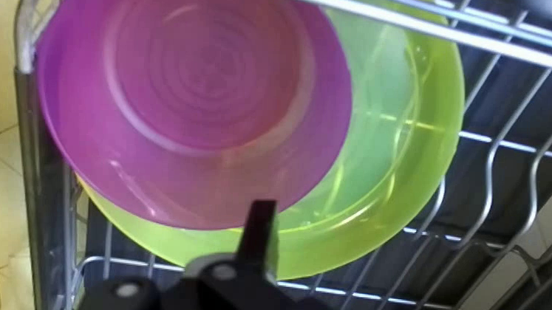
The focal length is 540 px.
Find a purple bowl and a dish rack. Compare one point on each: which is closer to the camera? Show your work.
Purple bowl: pixel (195, 79), depth ≈ 25.6 cm
Dish rack: pixel (58, 250), depth ≈ 29.5 cm
Comparison: 25.6 < 29.5
Closer to the camera: purple bowl
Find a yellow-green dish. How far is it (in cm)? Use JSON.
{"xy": [376, 190], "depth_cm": 29.5}
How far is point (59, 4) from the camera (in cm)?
19.0
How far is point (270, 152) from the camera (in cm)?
26.8
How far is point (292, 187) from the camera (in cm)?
26.0
